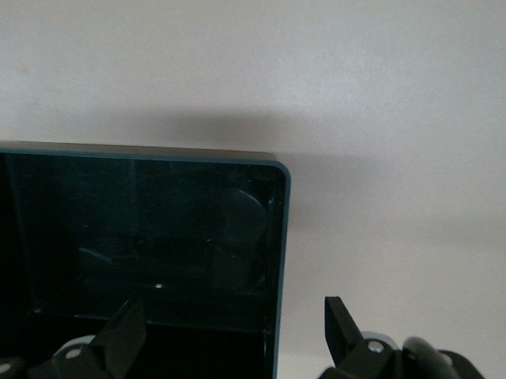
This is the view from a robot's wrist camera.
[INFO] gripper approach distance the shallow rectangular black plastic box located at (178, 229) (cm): 18.9
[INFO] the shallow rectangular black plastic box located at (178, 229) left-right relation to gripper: left
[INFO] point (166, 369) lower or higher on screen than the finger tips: lower
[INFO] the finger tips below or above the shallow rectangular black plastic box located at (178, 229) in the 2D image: below
